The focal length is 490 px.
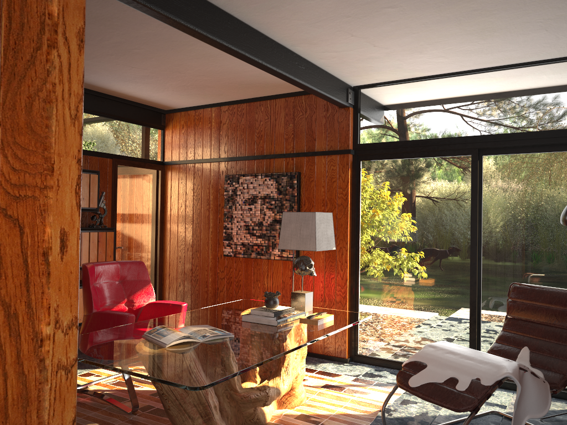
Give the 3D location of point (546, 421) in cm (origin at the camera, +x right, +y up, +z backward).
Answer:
(175, -139, -326)

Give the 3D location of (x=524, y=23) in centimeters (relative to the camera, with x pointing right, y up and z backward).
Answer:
(152, 120, -311)

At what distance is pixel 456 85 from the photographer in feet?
13.6

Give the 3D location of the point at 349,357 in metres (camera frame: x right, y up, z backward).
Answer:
(0.61, -1.35, -4.55)

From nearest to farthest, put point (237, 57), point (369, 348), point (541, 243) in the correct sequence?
point (237, 57)
point (541, 243)
point (369, 348)

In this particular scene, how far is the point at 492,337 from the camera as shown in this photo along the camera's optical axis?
3.99 m

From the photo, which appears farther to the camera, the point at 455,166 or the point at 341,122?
the point at 341,122

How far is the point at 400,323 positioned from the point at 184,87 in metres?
3.00

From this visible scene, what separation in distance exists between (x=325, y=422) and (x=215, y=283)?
8.13ft

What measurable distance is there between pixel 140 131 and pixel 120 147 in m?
0.34

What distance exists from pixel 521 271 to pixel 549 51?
168 cm

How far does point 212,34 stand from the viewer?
9.46 ft

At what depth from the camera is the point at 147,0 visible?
2.46 meters

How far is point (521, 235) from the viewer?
3899 millimetres

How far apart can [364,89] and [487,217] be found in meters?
1.60

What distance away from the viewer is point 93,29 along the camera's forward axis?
10.9 ft

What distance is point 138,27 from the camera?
3.29 meters

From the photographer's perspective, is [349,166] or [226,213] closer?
[349,166]

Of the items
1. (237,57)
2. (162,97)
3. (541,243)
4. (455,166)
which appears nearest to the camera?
(237,57)

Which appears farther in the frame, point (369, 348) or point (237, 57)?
point (369, 348)

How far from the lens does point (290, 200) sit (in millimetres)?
4799

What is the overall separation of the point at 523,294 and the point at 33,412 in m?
3.34

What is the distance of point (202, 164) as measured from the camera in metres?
5.49
